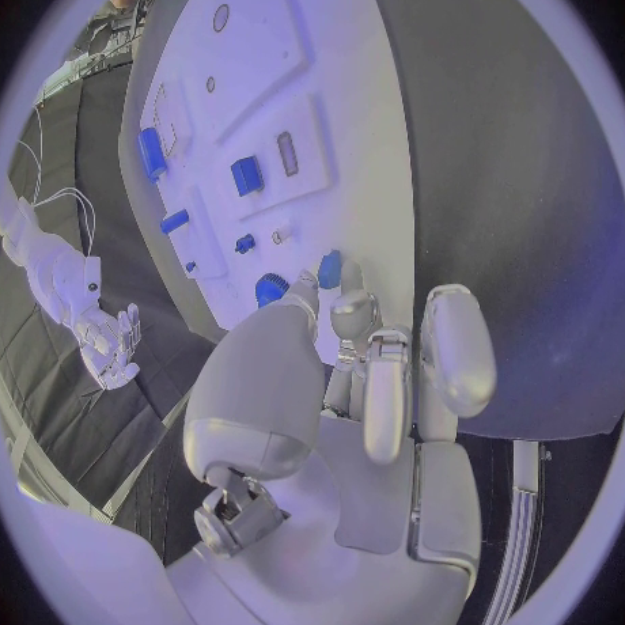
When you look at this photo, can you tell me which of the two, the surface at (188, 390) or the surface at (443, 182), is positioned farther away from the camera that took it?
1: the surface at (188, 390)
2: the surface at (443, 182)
1

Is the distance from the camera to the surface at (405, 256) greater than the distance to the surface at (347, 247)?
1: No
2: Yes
1

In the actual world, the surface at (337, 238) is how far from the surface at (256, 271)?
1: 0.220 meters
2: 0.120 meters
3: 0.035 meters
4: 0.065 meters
2

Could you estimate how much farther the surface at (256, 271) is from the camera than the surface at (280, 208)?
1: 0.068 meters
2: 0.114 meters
1

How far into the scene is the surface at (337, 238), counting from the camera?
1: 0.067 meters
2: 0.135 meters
2

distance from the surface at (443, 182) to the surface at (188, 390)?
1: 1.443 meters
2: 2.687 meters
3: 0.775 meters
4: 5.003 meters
1

